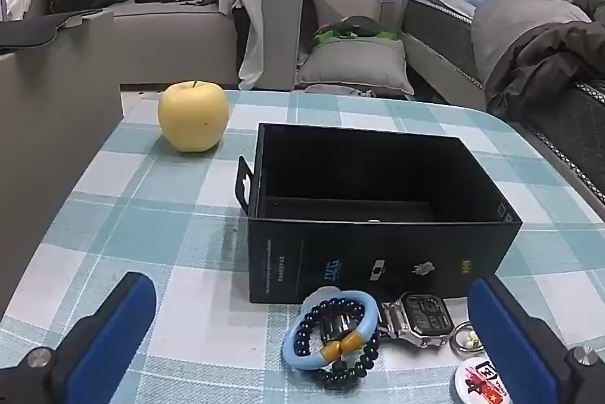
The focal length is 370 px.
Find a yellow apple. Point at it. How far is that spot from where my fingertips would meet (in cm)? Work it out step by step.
Where the fingertips would meet: pixel (308, 272), depth ~ 13.1 cm
Yellow apple: pixel (192, 116), depth ~ 33.5 cm
Ahead = object depth - fingertip depth = 33.5 - 13.1 = 20.4 cm
Right of the fingertips ~ -11.1 cm
Down from the fingertips ~ -9.2 cm
Straight-line distance = sqrt(ahead**2 + right**2 + down**2) = sqrt(20.4**2 + (-11.1)**2 + (-9.2)**2) = 25.0 cm
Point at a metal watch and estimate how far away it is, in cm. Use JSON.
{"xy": [421, 321], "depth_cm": 20.7}
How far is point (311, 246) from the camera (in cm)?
20.1
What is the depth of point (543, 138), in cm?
77.0
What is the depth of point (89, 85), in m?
0.39
